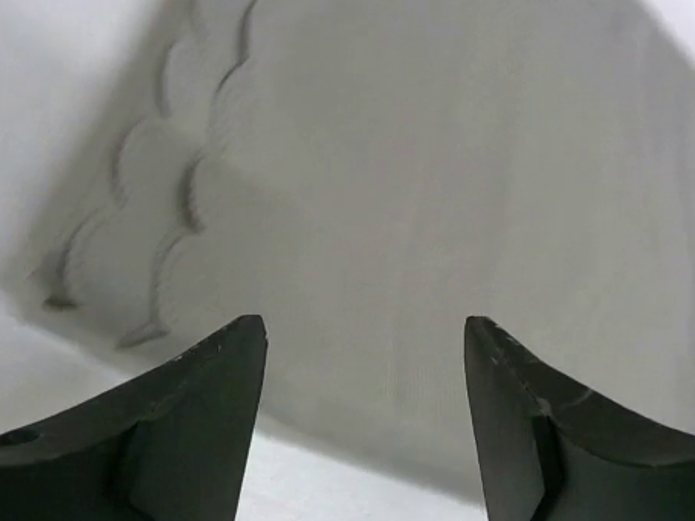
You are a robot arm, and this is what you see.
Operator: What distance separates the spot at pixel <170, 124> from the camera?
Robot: 20.1cm
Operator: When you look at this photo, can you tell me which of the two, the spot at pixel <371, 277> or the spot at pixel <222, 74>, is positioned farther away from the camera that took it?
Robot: the spot at pixel <371, 277>
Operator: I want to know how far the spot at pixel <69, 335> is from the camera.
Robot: 19.6cm
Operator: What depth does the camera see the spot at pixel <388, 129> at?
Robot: 27.6cm
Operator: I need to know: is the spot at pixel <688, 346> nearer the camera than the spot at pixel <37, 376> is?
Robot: no
